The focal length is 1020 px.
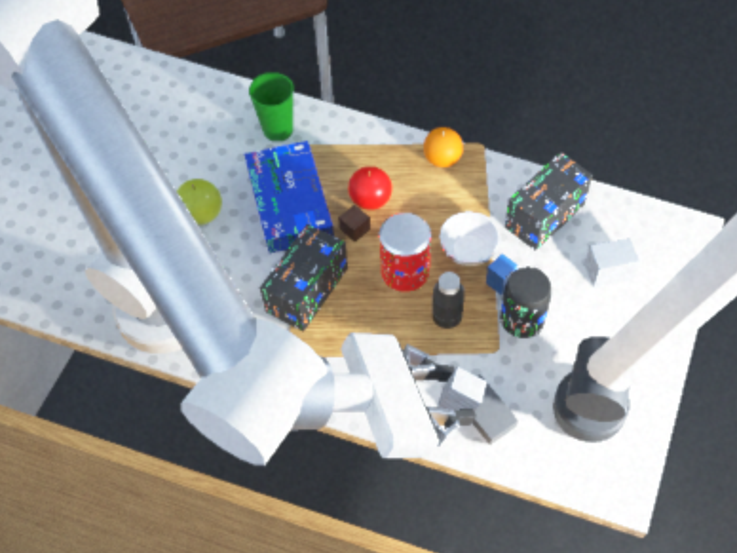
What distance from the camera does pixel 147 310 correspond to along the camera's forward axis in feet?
4.51

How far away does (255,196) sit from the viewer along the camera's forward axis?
5.226 feet

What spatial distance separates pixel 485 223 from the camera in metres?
1.57

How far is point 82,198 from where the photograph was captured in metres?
1.24

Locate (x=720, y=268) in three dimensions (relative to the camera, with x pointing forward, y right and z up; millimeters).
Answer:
(1014, 362, 8)

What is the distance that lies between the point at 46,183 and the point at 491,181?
70.3 cm

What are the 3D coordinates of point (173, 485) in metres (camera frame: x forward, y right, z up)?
(1.210, -0.226, -0.245)

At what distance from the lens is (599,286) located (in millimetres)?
1527

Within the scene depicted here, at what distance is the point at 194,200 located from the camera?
1564mm

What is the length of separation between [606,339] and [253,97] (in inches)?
27.27

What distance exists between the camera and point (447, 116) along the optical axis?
282.4cm

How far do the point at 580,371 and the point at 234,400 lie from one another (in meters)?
0.53

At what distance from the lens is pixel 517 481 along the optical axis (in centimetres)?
137.7

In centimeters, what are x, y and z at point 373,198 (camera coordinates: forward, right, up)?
(157.3, 0.9, 11.9)

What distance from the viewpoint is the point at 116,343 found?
4.961 feet
